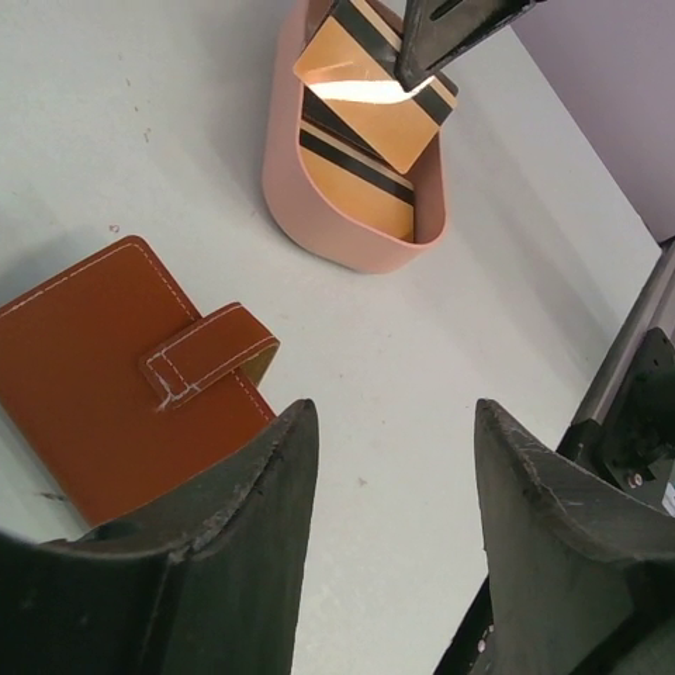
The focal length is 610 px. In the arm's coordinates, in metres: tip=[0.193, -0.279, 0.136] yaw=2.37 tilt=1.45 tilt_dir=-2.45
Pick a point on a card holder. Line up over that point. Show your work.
Card holder: pixel (123, 376)
Where the gripper would land: (191, 516)
Offset right in the image ≈ -0.043 m
Offset up in the image ≈ 0.036 m
Image right, in the arm's axes = (cos(yaw), sin(yaw)) = (cos(2.37), sin(2.37)) = (-0.717, 0.697)
Image up, in the arm's axes = (-sin(yaw), cos(yaw)) = (-0.697, -0.717)
Move = offset right × image right + offset up × image up = -0.043 × (-0.717, 0.697) + 0.036 × (-0.697, -0.717) = (0.006, -0.056) m
New position = tip + move = (0.193, -0.279) + (0.006, -0.056) = (0.199, -0.335) m
Length of the move = √(0.006² + (-0.056)²) = 0.056 m
Lined up to begin with (within 0.02 m)? 0.056 ≥ 0.02, so no
